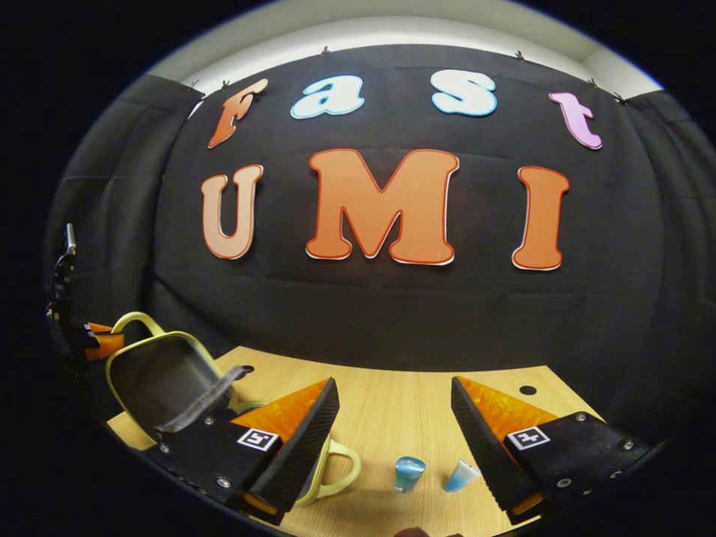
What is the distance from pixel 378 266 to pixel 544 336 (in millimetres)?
525

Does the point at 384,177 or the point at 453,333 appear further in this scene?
the point at 453,333

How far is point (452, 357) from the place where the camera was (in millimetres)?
576

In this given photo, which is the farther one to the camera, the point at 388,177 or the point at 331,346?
the point at 331,346

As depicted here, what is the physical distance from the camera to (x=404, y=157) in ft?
1.602

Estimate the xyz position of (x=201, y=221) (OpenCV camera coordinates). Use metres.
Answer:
(-0.524, -0.176, 0.649)

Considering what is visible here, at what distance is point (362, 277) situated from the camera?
571mm

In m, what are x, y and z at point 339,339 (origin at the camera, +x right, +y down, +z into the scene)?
(-0.055, 0.221, 0.632)

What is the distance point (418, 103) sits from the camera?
0.454 meters

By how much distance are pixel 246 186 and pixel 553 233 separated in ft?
2.684

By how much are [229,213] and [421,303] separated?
0.608 metres

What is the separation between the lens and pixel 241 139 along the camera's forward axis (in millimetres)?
577

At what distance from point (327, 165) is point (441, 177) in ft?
0.893

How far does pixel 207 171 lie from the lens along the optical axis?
61.9 centimetres

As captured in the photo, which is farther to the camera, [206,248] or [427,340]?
[206,248]

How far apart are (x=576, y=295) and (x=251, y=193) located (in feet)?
3.133

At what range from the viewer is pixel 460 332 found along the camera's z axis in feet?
1.810

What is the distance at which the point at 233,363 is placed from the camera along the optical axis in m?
0.644

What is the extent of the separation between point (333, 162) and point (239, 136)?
37.4 centimetres

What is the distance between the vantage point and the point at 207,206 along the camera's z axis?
2.077ft

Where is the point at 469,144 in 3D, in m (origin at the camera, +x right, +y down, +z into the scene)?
(0.248, -0.337, 0.446)
